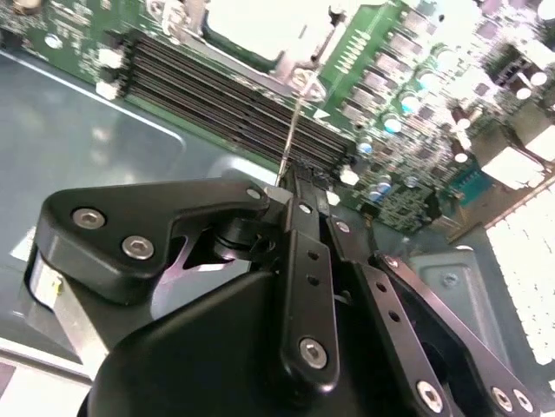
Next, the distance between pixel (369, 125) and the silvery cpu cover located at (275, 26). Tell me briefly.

Close to 76 mm.

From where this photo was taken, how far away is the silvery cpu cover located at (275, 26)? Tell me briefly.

About 164 mm.

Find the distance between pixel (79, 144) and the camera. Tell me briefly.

182 mm from the camera.

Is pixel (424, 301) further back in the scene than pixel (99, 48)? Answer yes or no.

No

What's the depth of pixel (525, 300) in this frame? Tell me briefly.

It's roughly 155 mm from the lens.

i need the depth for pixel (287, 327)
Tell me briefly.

Estimated at 65 mm.

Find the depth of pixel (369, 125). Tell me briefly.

200 mm, roughly.

